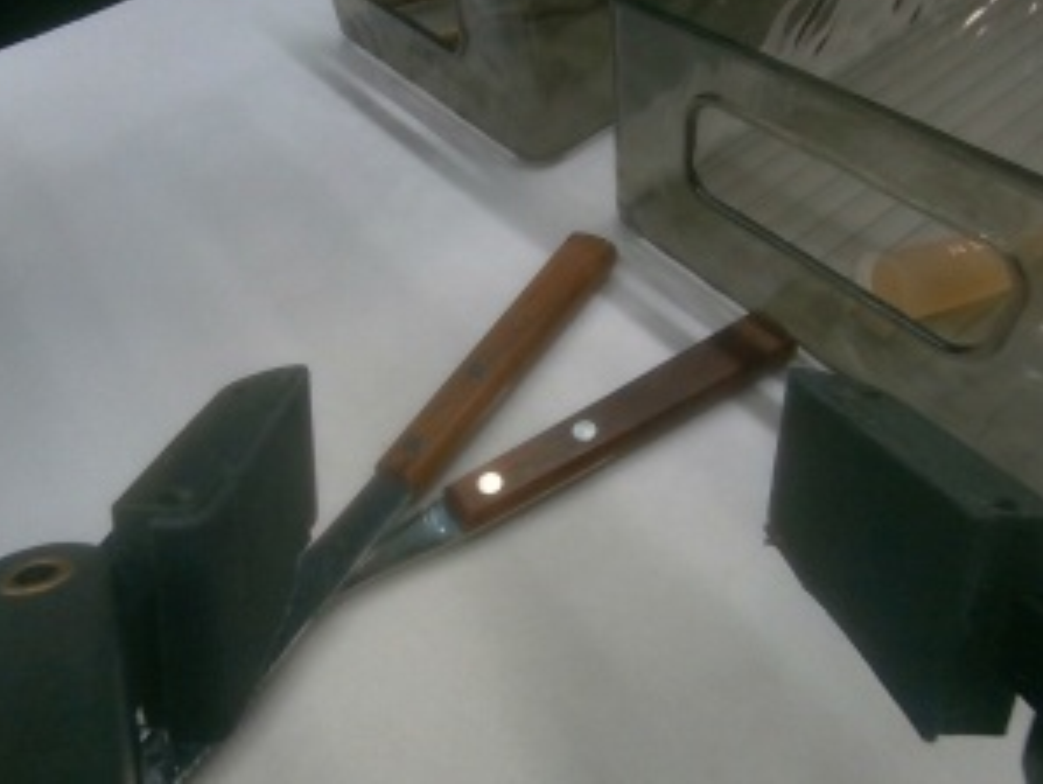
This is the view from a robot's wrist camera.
**Give me a length estimate for the knife handle at (708, 372). (Unit: metres) Reply in plain English.**
Maybe 0.097 m.

**What's the knife handle at (708, 372)'s width in metres? Reply in plain English.**
Around 0.014 m, I'd say.

**From where this photo was taken, how far away is the knife handle at (708, 372) in metres? Reply in plain English.**
The camera is 0.192 m from the knife handle at (708, 372).

